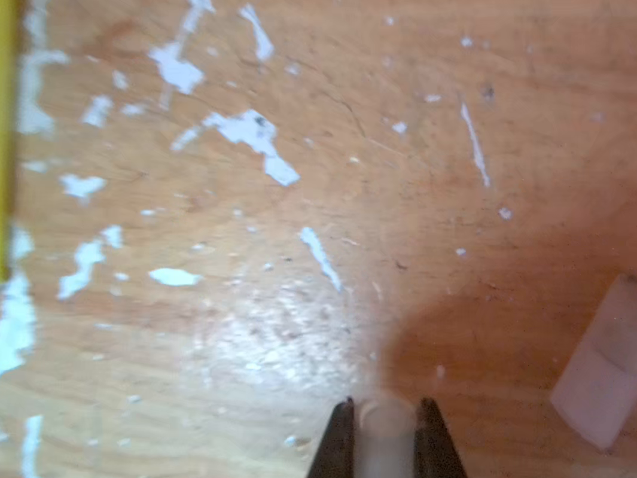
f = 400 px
<question>From the camera, how far is the loose cap at x=615, y=360?</question>
<answer>The camera is 3.7in from the loose cap at x=615, y=360.</answer>
<question>How far away does the wooden table at x=570, y=30 sit from the point where this was shot?</question>
<answer>Around 3.4in.</answer>
<question>What is the depth value of the point at x=530, y=31?</question>
<answer>The depth is 3.5in.</answer>
<question>Estimate how far from the lens the point at x=409, y=299 is.</question>
<answer>Looks like 4.3in.</answer>
<question>Length of the straight line joining the loose cap at x=615, y=360 and the point at x=453, y=207?</question>
<answer>roughly 2.1in</answer>
<question>Which one is deeper in the image, the point at x=98, y=472 or the point at x=468, y=419?</question>
<answer>Looks like the point at x=98, y=472.</answer>
